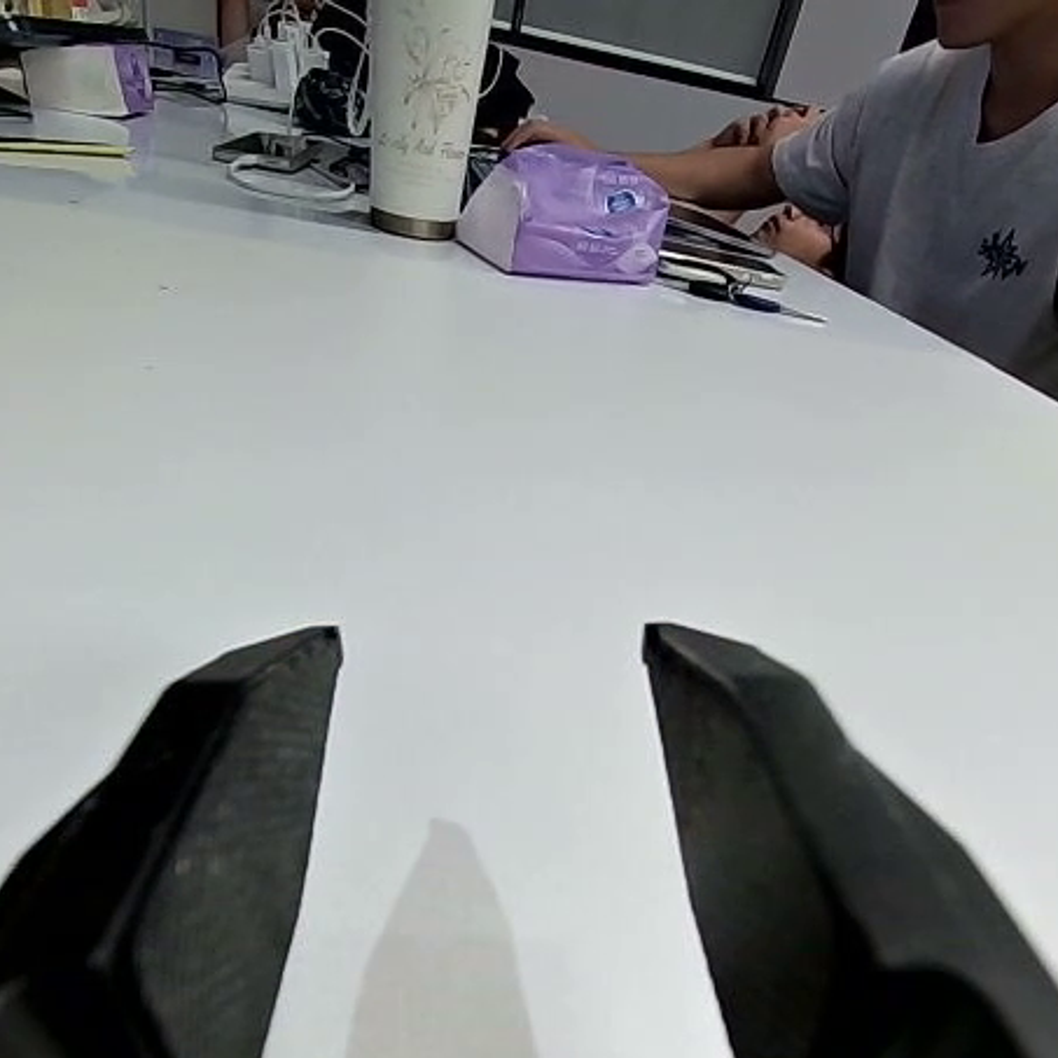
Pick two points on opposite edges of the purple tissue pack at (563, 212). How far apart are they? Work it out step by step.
True size ≈ 13.3 cm
Opposite edges: (468, 202), (666, 224)
Apparent size = √((666 − 468)² + (224 − 202)²) = 199 px
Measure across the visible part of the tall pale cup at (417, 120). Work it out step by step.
True size ≈ 6.7 cm
Opposite edges: (370, 120), (472, 120)
Apparent size = 472 − 370 = 102 px
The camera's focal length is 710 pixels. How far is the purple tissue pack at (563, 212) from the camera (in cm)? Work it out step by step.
Depth = focal length × true size / apparent size = 710 × 13.3 / 199 = 47.5 cm
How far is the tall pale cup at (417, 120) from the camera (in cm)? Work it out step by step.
Depth = focal length × true size / apparent size = 710 × 6.7 / 102 = 46.6 cm
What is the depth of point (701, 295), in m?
0.53
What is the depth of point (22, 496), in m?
0.18
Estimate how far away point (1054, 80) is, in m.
0.65
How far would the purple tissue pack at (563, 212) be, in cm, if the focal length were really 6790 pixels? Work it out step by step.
Depth = focal length × true size / apparent size = 6790 × 13.3 / 199 = 453.8 cm
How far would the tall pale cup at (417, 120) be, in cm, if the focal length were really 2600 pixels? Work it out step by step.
Depth = focal length × true size / apparent size = 2600 × 6.7 / 102 = 170.8 cm
